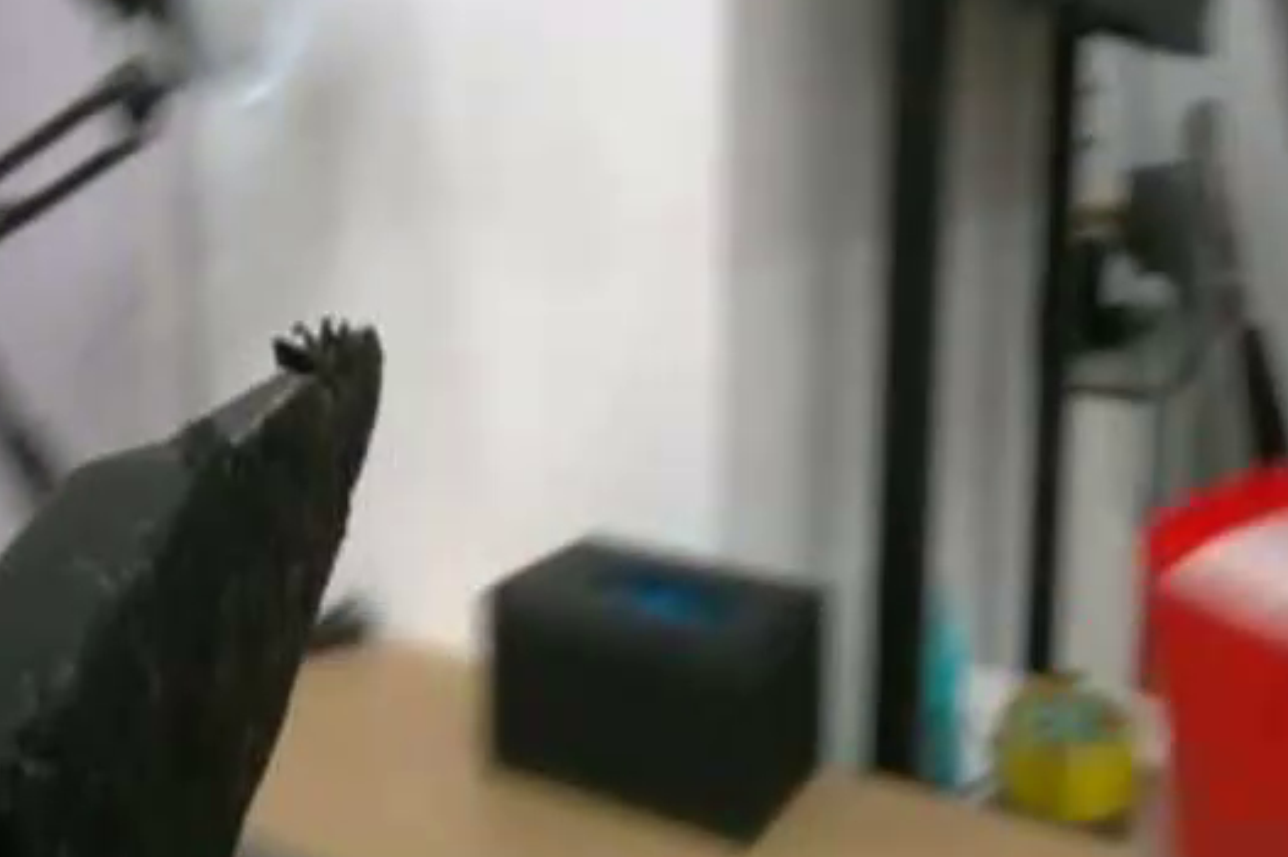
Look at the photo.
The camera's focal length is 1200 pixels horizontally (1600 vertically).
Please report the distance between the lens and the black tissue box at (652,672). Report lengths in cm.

73.1

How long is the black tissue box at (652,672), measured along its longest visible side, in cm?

21.8

